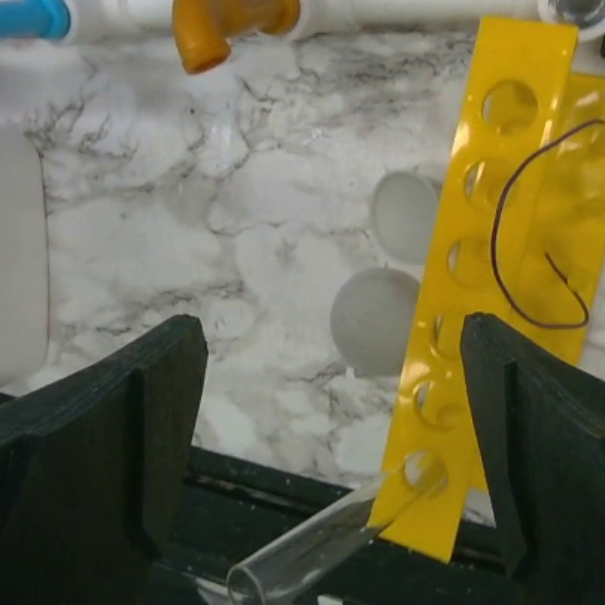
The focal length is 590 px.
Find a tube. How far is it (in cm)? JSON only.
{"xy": [288, 567], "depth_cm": 18.6}
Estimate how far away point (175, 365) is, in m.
0.12
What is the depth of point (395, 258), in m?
0.34
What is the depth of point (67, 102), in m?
0.42
